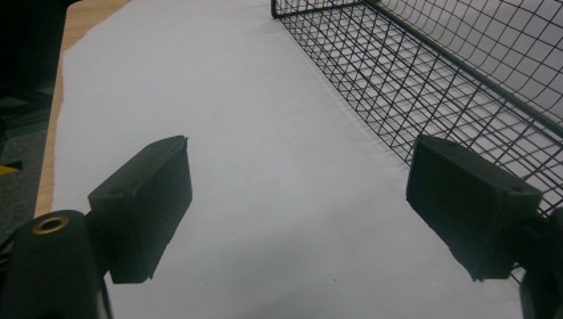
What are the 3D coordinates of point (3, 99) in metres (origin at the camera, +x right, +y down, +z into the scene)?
(-1.127, -0.246, 1.161)

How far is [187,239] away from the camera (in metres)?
0.154

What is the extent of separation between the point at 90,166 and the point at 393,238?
0.624 ft

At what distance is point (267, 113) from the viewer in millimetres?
222

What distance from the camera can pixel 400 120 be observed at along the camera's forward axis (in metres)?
0.220

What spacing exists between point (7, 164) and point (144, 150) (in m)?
1.237

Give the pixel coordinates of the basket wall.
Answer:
(424,73)

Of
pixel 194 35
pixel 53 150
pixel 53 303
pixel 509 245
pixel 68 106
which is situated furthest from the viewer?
pixel 194 35

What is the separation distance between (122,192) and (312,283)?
105 millimetres

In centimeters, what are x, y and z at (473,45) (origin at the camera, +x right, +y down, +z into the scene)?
(18.9, -11.2, 28.2)

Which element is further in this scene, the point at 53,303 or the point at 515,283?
the point at 515,283

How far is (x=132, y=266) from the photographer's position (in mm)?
72

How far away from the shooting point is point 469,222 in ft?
0.243

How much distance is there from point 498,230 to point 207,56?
0.873 ft

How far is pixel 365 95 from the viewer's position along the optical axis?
241 millimetres

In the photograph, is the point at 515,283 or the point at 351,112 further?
the point at 351,112

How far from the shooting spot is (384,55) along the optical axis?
28.2 centimetres

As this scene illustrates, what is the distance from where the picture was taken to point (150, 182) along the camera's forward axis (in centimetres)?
7.6
